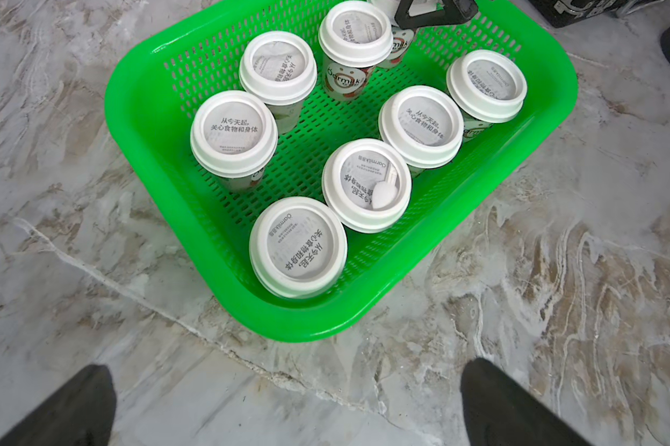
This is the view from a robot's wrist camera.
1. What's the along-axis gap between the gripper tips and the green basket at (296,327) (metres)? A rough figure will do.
0.10
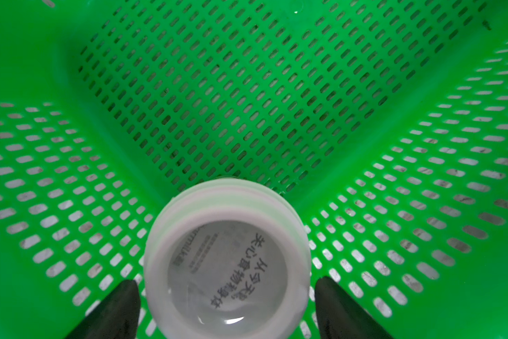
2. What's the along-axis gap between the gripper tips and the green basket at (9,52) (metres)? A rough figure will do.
0.08
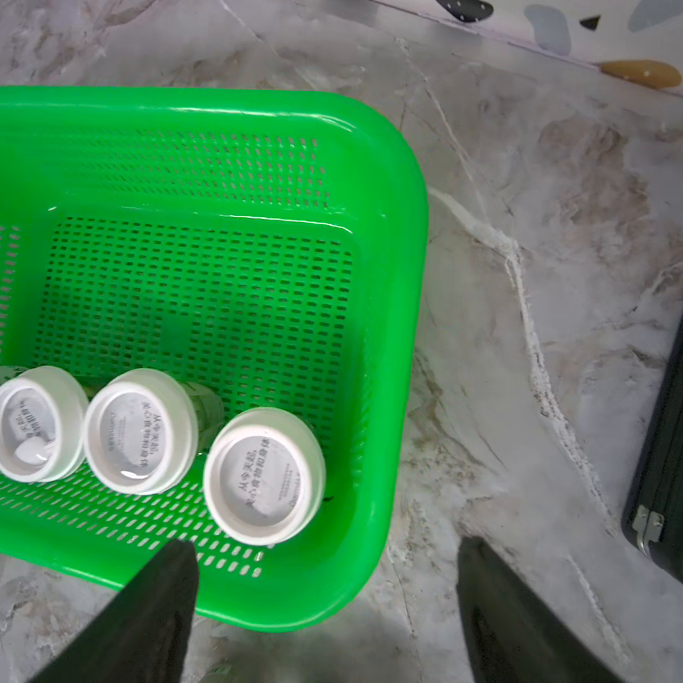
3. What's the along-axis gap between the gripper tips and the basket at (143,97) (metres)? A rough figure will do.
0.20
